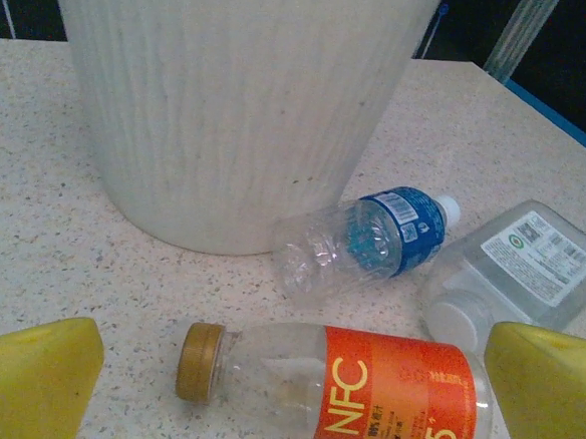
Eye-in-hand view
If the photo were flipped upside down, which of the orange-label bottle located at (392,388) or the blue-labelled bottle located at (348,246) would end up nearer the top edge?
The orange-label bottle
A caption banner slides in from one edge of the photo. From which edge, top or bottom, must it come to cover the orange-label bottle located at (392,388) before the blue-labelled bottle located at (348,246)?
Bottom
To push the orange-label bottle located at (392,388) out of the shot without it ever being centred, should the camera turn left or right?
Left
